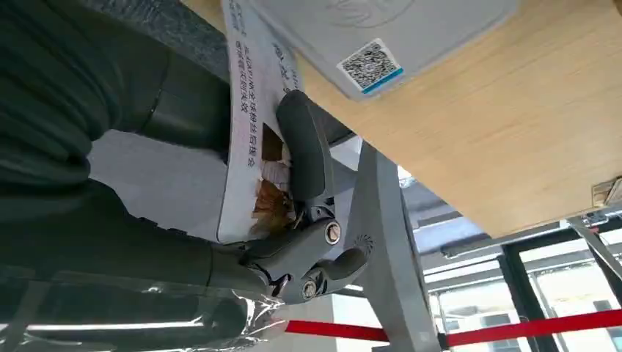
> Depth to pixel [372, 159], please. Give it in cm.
around 138.1 centimetres
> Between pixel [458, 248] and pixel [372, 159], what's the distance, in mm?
around 2342 millimetres
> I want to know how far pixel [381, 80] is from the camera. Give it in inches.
around 7.1 inches
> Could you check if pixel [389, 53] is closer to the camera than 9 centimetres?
no
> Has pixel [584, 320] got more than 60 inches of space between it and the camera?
no
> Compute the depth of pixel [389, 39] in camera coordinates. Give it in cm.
around 15.9 centimetres
